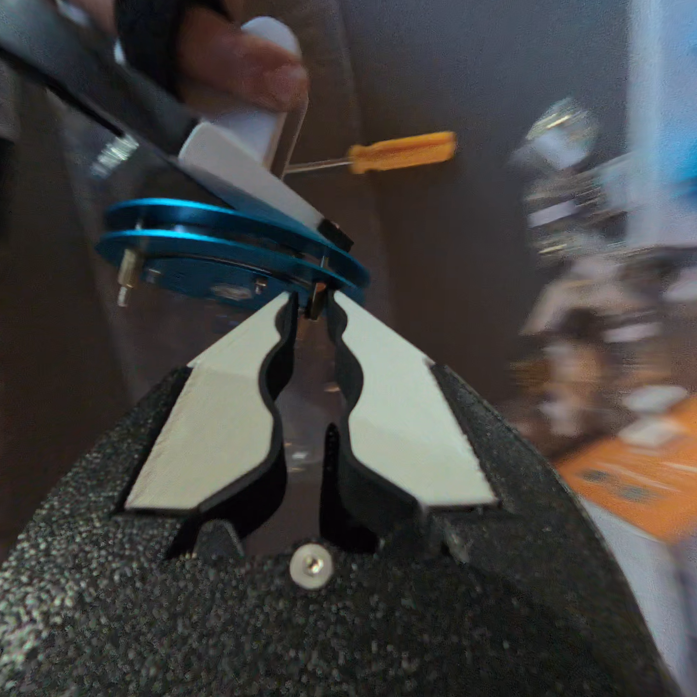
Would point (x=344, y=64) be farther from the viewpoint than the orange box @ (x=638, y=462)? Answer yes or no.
no
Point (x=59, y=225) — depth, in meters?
0.193
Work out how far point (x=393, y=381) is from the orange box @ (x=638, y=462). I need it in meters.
0.277
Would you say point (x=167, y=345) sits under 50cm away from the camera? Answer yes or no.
yes
